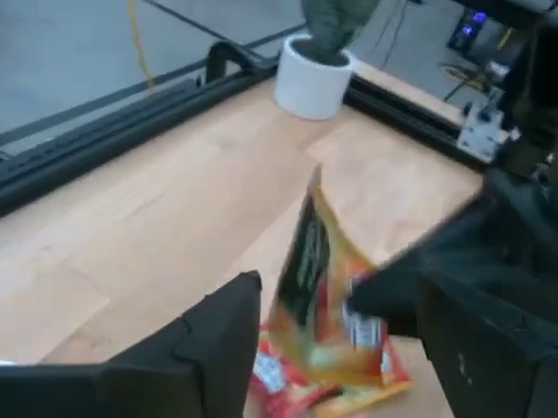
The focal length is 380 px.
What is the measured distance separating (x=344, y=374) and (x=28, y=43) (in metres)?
2.58

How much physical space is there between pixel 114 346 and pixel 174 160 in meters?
0.19

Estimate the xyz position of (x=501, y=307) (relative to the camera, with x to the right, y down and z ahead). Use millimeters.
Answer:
(46, 20, 75)

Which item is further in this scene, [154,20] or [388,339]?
[154,20]

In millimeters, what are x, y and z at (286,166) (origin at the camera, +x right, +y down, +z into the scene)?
(9, -47, 416)

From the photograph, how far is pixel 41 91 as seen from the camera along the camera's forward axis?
183.3 cm

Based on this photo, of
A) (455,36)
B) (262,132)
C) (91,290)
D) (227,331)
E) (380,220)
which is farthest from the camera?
(455,36)

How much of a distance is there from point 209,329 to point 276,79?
0.52 metres

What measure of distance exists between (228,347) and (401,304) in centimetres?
8.2

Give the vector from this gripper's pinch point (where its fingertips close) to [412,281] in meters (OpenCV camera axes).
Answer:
(0.034, 0.007, 0.030)

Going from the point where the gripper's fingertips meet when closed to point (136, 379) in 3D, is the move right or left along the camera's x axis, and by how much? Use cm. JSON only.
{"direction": "left", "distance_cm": 3.2}

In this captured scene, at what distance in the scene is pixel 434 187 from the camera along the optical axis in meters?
0.45

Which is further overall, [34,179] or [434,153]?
[434,153]

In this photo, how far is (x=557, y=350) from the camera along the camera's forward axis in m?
0.06

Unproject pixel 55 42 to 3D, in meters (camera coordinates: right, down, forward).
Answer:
(-1.250, -0.934, 2.167)

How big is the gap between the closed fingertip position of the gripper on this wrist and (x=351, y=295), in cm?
4.1

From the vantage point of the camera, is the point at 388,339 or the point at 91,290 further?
the point at 388,339

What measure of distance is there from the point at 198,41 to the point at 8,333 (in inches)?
107.00

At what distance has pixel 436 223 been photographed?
1.329ft

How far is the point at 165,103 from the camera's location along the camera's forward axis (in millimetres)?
418

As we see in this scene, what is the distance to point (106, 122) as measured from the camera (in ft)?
1.24

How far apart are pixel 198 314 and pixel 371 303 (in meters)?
0.08

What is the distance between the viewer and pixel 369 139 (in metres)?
0.50

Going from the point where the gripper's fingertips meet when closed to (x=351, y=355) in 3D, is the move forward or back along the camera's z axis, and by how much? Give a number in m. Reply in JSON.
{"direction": "forward", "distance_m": 0.027}

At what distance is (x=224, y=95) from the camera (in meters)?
0.47

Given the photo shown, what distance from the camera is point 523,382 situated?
2.33 inches

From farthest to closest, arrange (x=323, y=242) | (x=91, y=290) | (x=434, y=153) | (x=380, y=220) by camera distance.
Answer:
(x=434, y=153), (x=380, y=220), (x=91, y=290), (x=323, y=242)
